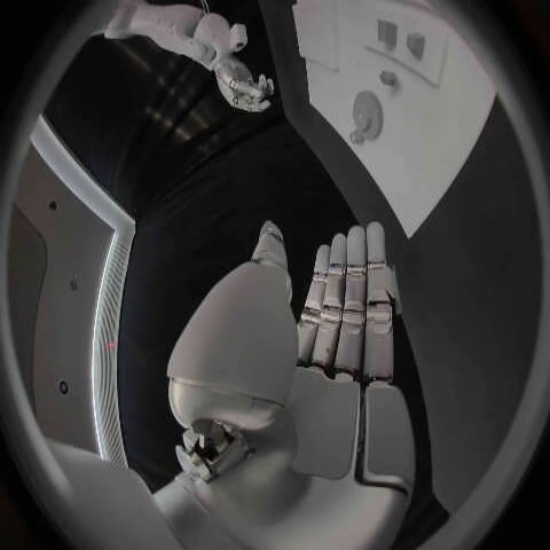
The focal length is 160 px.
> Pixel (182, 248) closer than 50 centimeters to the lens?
No.
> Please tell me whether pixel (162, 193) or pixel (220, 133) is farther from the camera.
Pixel (162, 193).
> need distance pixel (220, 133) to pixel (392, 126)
Approx. 134.8 centimeters.
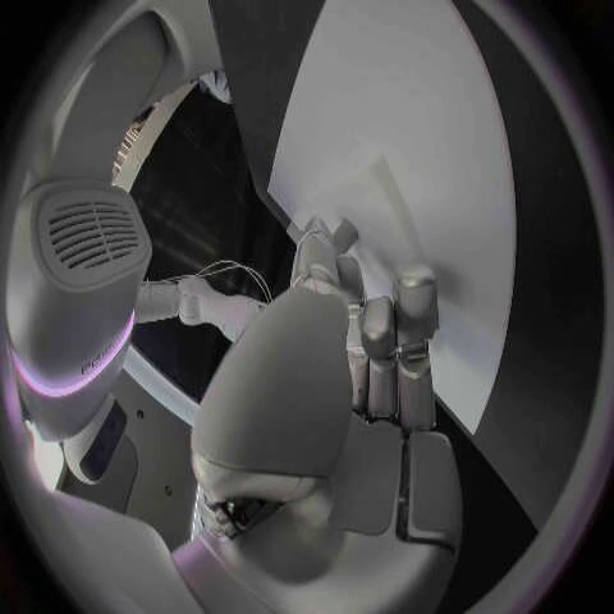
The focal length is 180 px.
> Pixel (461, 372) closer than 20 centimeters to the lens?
Yes.
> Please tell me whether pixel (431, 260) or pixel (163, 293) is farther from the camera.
Pixel (163, 293).
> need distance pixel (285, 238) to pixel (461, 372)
Approx. 113.1 centimeters.
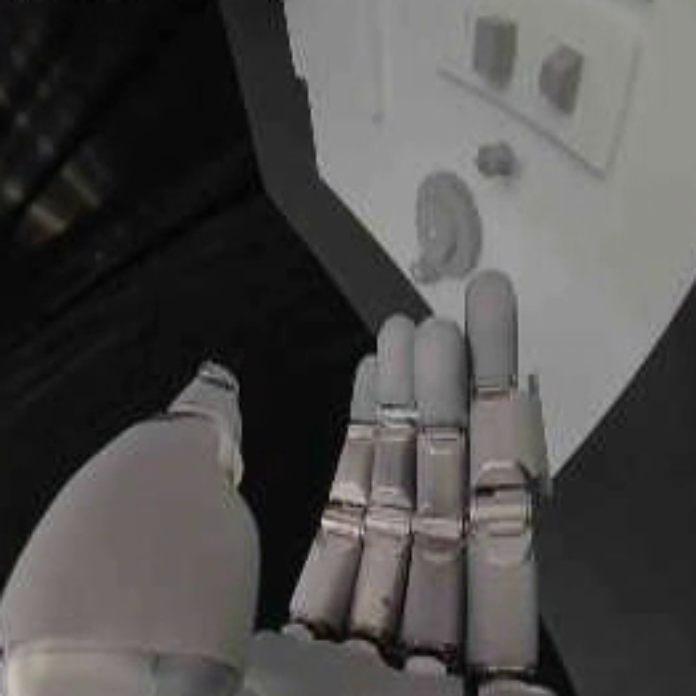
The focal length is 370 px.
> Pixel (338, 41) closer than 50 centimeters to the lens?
Yes.
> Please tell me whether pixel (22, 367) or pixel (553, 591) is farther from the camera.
Pixel (22, 367).
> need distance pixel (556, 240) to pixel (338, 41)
Approx. 21.6 centimeters.
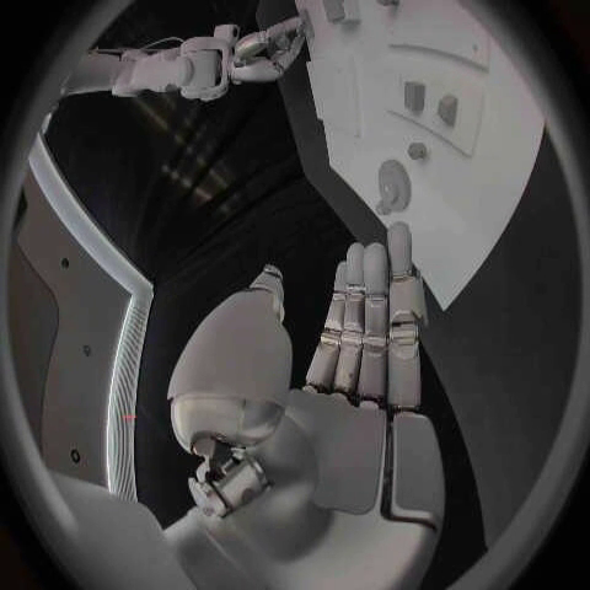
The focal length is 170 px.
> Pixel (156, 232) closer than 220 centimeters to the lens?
Yes.
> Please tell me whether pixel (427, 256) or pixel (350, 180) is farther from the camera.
Pixel (350, 180).
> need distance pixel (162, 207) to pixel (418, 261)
Approx. 159.3 centimeters.
